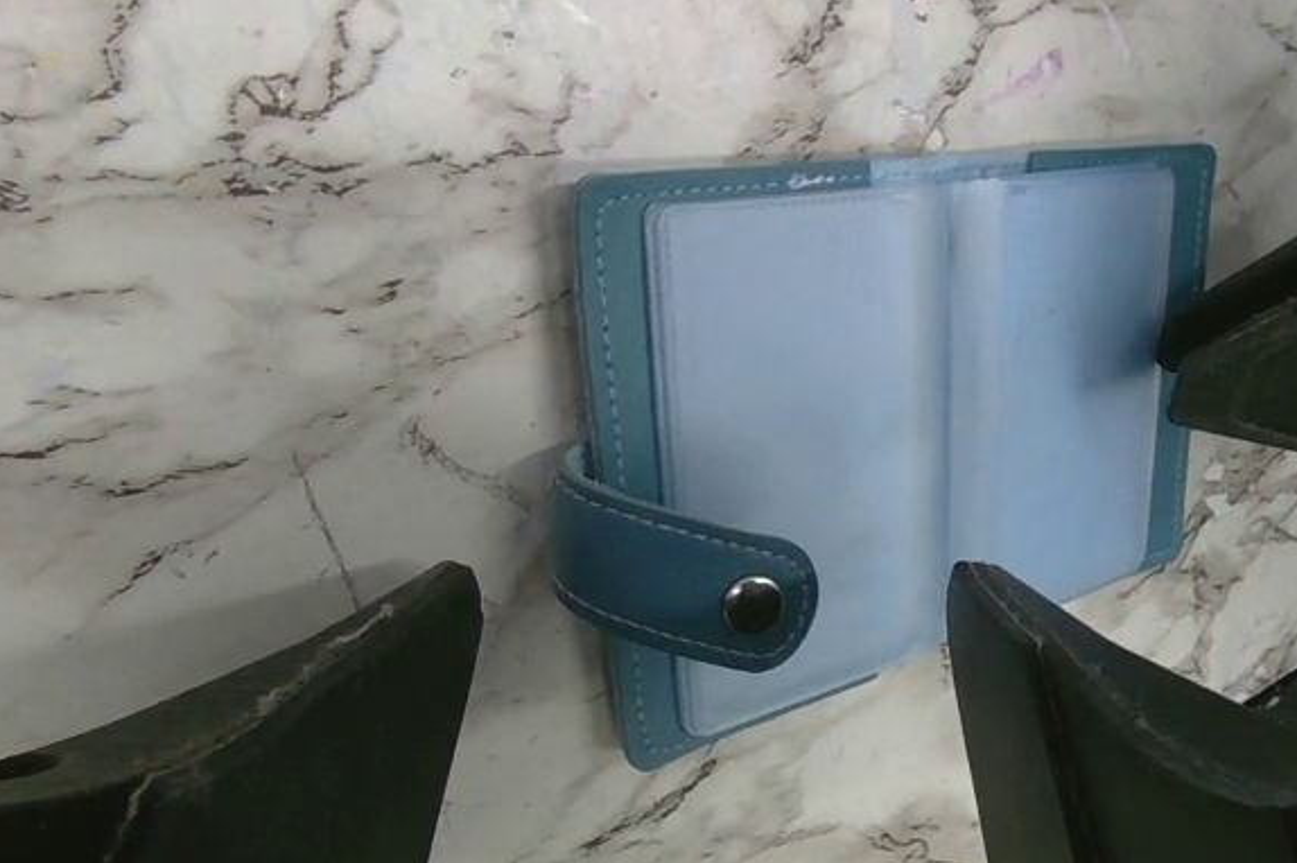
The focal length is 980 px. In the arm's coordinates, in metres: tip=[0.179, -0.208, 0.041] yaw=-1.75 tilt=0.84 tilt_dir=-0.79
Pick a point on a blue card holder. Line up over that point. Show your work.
Blue card holder: at (871, 324)
Spot straight below the gripper: (716, 584)
Offset right in the image ≈ 0.043 m
Offset up in the image ≈ 0.036 m
Image right, in the arm's axes = (cos(yaw), sin(yaw)) = (cos(-1.75), sin(-1.75)) = (-0.178, -0.984)
Image up, in the arm's axes = (-sin(yaw), cos(yaw)) = (0.984, -0.178)
Move = offset right × image right + offset up × image up = 0.043 × (-0.178, -0.984) + 0.036 × (0.984, -0.178) = (0.028, -0.049) m
New position = tip + move = (0.179, -0.208) + (0.028, -0.049) = (0.207, -0.257) m
Distance to move = √(0.028² + (-0.049)²) = 0.056 m
Already lined up (within 0.02 m)? 0.056 ≥ 0.02, so no
